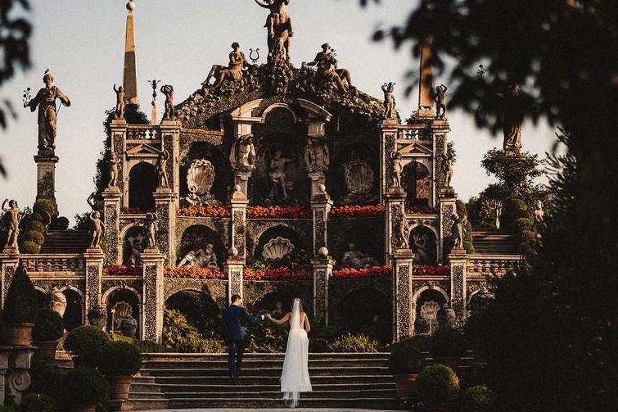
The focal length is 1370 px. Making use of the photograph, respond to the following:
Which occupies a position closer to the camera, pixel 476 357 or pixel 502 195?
pixel 476 357

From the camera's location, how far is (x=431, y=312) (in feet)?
138

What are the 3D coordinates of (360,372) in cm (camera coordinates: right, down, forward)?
(124, 401, 3298)

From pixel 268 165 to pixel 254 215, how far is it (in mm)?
2712

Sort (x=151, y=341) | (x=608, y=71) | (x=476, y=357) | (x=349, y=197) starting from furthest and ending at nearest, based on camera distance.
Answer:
1. (x=349, y=197)
2. (x=151, y=341)
3. (x=476, y=357)
4. (x=608, y=71)

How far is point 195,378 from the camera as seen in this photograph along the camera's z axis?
32.7 meters

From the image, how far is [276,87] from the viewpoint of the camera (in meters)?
45.9

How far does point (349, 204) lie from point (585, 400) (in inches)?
1130

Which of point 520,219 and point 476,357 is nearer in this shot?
point 476,357

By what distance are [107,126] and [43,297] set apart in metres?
11.9

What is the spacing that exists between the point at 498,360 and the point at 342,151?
2628cm

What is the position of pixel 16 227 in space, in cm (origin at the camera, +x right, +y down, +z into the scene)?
(-889, 65, 4144)

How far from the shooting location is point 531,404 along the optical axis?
751 inches

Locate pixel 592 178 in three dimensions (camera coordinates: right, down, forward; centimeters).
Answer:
(201, -19, 976)

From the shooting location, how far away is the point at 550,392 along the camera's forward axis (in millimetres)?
18957

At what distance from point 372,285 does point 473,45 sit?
107ft

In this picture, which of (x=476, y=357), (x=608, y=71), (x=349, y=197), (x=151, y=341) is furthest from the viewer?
(x=349, y=197)

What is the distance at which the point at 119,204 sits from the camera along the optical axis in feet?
143

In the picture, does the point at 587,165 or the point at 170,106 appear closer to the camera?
the point at 587,165

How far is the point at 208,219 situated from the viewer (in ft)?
146

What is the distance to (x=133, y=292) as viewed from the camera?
4196cm

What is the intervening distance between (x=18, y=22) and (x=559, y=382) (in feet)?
32.0

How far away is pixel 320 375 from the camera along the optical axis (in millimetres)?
32805
